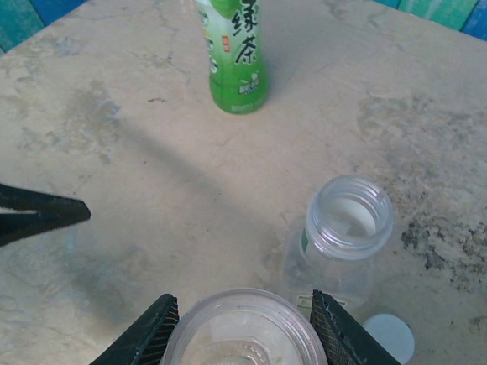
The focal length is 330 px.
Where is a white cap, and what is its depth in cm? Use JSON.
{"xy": [389, 331], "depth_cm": 26.5}
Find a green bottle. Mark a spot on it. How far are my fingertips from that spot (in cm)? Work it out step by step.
Where the fingertips would meet: at (246, 311), depth ~ 9.6 cm
Green bottle: at (230, 21), depth ~ 28.9 cm
Forward = object depth - fingertip depth = 28.9 - 9.6 = 19.3 cm
Right of the fingertips ~ -1.1 cm
Down from the fingertips ~ -19.0 cm
Total distance = sqrt(forward**2 + right**2 + down**2) = sqrt(19.3**2 + (-1.1)**2 + (-19.0)**2) = 27.1 cm
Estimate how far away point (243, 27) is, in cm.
29.8
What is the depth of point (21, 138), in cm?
40.0
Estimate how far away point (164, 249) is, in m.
0.319
